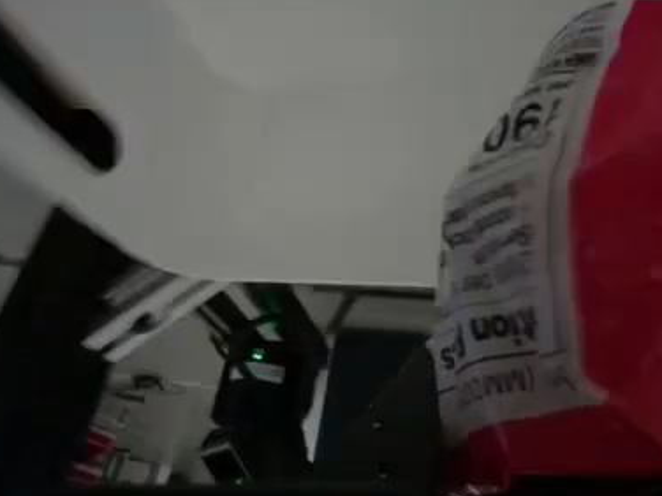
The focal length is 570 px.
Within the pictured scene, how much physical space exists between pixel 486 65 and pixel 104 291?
6.37 inches

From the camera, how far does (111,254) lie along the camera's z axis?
0.23 m

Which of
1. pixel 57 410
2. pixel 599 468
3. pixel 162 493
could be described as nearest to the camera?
pixel 162 493

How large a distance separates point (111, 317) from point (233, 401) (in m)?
0.25

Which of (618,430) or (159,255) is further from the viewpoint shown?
(159,255)

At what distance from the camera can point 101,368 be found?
0.22m

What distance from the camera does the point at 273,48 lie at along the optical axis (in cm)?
22.2

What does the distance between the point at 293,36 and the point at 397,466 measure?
0.610 feet

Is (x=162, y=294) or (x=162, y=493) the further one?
(x=162, y=294)

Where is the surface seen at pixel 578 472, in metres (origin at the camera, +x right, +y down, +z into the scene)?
(0.026, 0.024, 0.056)

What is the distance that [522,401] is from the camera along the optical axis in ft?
0.21

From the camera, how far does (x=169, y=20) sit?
223mm

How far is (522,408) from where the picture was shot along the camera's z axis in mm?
64

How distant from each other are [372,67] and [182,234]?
93 millimetres

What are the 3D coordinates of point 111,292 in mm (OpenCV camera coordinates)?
(-80, 17, 221)

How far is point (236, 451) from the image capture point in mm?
436

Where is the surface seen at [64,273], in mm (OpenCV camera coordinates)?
(-94, 9, 215)

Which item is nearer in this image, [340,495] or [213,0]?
[340,495]

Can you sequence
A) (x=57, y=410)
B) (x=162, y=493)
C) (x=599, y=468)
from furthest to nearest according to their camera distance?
(x=57, y=410) → (x=599, y=468) → (x=162, y=493)

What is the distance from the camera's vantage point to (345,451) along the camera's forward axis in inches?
2.55

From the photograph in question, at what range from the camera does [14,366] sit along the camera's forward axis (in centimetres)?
19.8

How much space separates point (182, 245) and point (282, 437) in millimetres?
270
